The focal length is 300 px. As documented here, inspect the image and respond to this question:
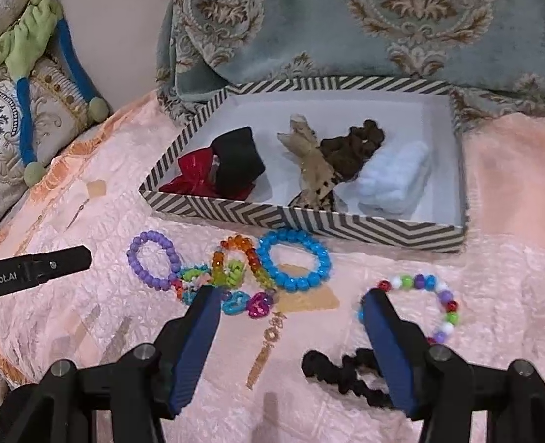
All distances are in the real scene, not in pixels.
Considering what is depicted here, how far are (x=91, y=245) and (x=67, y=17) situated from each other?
775 mm

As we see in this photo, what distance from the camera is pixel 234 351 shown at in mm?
200

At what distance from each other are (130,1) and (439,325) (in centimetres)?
77.9

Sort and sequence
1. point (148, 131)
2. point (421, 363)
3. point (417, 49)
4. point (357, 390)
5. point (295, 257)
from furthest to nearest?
point (148, 131) → point (417, 49) → point (295, 257) → point (357, 390) → point (421, 363)

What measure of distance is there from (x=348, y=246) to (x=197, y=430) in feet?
0.593

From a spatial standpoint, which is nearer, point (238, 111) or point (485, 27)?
point (485, 27)

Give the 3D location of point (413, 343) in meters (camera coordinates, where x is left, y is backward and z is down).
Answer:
(-0.042, -0.078, 0.037)

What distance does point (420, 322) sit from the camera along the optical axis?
0.179 meters

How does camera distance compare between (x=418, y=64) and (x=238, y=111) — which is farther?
(x=238, y=111)

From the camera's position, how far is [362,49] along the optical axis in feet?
1.118

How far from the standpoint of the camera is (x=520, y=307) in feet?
0.512

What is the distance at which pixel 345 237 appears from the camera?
0.240 m

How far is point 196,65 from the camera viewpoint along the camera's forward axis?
46.2 centimetres

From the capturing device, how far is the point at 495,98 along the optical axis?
27.2 cm

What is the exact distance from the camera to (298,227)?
0.254 meters

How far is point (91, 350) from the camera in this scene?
0.221 meters

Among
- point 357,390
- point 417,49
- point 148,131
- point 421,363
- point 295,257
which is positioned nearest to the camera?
point 421,363

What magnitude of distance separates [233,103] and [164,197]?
0.693ft

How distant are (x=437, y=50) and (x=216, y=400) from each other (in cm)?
44.2

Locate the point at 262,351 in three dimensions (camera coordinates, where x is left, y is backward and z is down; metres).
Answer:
(0.008, -0.196, 0.090)

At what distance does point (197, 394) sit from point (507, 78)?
0.474 m

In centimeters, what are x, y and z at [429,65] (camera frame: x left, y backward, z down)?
(-19.9, -31.1, -20.0)

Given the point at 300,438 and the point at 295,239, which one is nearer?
the point at 300,438
